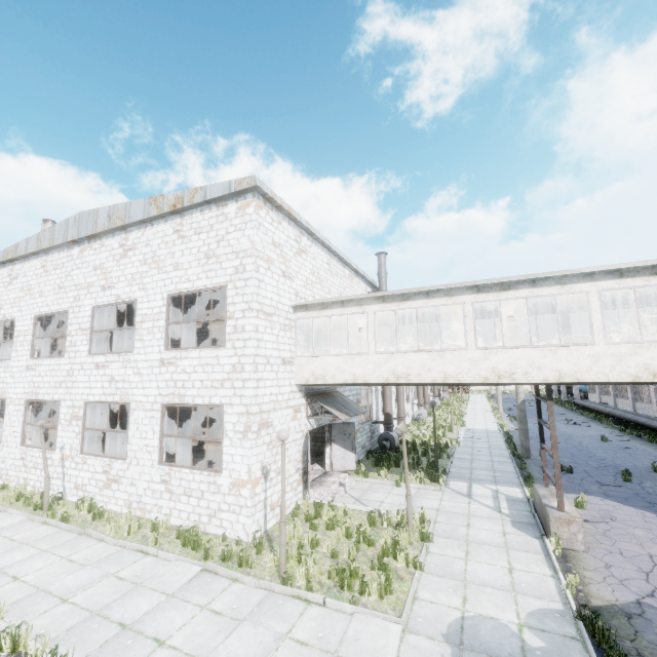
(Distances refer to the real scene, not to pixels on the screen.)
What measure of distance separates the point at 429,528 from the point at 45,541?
11594 mm

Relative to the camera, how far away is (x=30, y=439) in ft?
64.6

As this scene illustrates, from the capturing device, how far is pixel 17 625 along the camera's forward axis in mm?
5914

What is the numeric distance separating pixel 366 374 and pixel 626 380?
7.07 meters

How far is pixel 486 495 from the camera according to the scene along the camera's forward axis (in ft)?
42.6

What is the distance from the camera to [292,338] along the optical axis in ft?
41.5

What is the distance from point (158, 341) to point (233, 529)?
6928mm

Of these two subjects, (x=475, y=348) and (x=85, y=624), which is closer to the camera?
(x=85, y=624)

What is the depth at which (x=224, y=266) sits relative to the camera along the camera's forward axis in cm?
1130

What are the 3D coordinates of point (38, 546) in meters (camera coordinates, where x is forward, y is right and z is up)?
(9.59, -8.46, -6.37)

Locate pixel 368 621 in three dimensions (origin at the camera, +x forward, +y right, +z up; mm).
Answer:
(6359, 765, -5674)

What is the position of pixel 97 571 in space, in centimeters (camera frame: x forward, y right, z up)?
(826, -582, -610)

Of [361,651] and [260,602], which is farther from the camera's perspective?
[260,602]

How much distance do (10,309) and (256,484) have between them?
1669 centimetres

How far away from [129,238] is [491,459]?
68.9 feet

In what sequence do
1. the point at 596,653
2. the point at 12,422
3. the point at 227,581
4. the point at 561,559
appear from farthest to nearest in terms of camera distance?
the point at 12,422
the point at 561,559
the point at 227,581
the point at 596,653

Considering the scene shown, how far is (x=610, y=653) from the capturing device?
18.2 feet

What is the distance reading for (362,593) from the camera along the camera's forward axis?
7.24 meters

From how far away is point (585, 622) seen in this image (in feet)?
20.2

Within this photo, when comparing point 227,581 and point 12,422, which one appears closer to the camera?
point 227,581

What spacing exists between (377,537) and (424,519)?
1783 millimetres

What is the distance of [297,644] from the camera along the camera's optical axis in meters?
5.96

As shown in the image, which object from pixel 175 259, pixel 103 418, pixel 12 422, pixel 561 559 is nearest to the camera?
pixel 561 559
